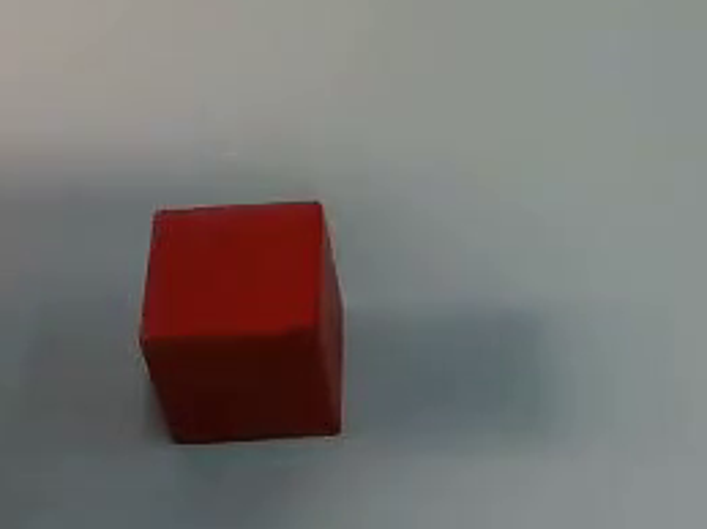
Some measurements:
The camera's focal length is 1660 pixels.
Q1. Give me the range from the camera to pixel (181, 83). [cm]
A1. 60.8

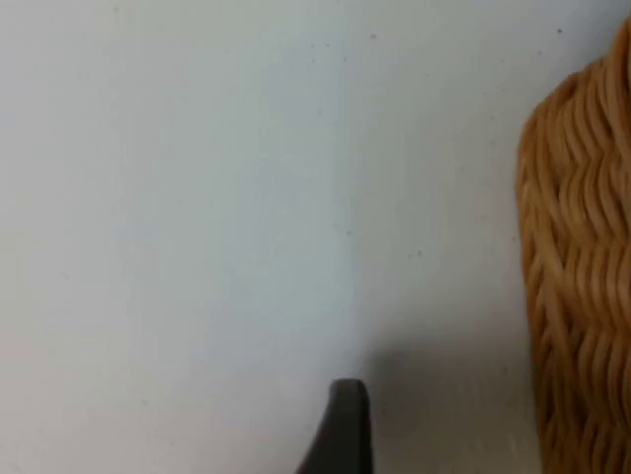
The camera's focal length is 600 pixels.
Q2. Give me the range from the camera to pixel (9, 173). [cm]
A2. 12.4

